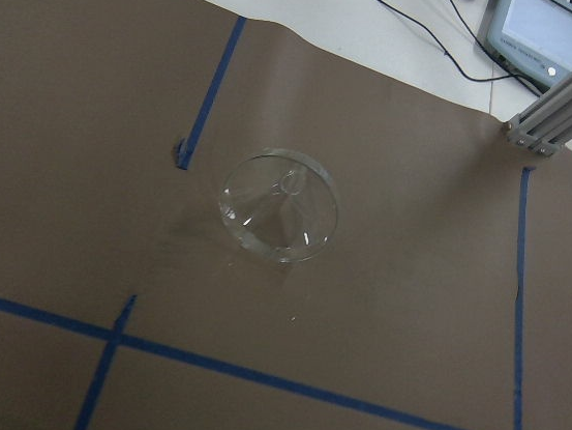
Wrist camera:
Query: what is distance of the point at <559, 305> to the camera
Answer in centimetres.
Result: The depth is 53.8 cm.
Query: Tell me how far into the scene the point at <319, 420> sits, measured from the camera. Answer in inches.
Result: I'd estimate 16.8 in.
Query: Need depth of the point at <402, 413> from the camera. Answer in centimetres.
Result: Roughly 44.8 cm from the viewpoint.
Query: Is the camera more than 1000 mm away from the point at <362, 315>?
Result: No
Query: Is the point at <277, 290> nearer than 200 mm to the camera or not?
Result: No
